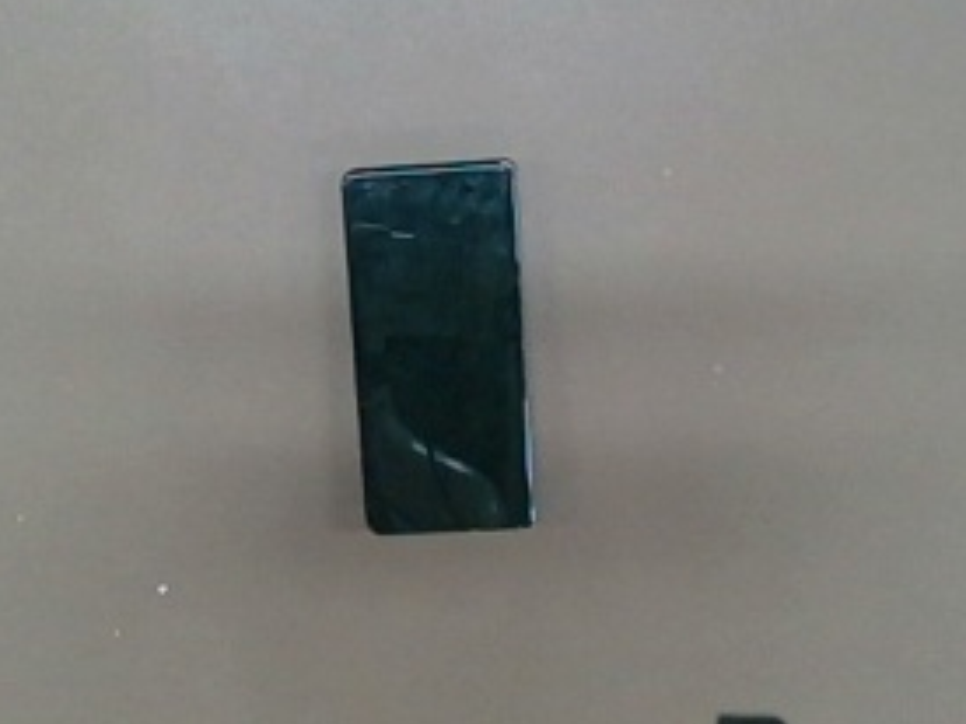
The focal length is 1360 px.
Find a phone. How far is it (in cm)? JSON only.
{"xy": [446, 424], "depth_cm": 57.0}
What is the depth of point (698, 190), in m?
0.566
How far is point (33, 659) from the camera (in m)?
0.598
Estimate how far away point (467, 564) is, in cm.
59.0
